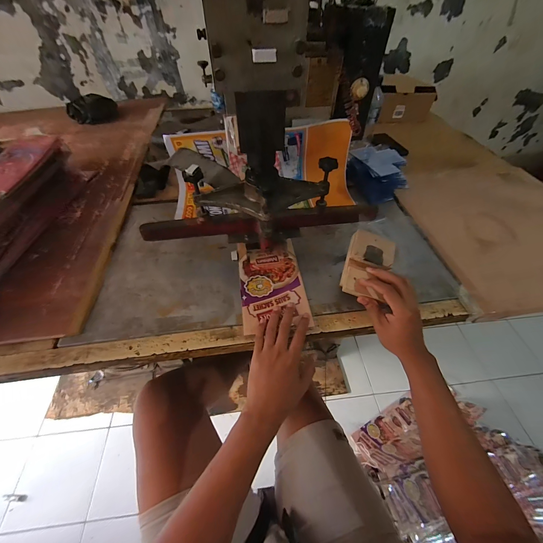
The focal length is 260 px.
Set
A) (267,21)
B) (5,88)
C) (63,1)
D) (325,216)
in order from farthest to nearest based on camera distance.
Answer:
(5,88) > (63,1) > (325,216) > (267,21)

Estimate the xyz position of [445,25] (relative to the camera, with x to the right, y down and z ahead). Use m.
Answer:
(0.990, -1.404, 1.465)

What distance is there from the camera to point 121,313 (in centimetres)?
47.3

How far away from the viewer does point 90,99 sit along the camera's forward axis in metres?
1.065

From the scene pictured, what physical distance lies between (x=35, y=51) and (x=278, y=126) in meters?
1.877

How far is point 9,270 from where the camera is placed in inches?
20.59

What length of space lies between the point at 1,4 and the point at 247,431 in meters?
2.153

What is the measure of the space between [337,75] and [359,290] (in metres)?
0.485

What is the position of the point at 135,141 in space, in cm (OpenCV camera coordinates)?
(-48.7, -46.5, 92.1)

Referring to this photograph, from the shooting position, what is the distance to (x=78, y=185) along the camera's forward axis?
717 millimetres

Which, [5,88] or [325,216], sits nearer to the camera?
[325,216]

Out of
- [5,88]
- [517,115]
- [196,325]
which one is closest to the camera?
[196,325]

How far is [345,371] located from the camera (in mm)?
1301

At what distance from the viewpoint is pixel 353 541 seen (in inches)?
15.91

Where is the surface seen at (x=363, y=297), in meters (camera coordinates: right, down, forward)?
(0.161, 0.046, 0.452)

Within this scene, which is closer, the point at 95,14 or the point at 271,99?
the point at 271,99

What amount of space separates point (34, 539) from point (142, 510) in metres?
1.020

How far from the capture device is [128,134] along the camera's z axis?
984 millimetres

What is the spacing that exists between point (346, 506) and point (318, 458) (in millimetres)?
79

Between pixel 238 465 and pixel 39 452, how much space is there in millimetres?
1329

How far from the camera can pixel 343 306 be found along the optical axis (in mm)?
485

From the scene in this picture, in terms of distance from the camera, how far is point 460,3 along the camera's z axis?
140.6 centimetres

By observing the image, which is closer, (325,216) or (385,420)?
(325,216)
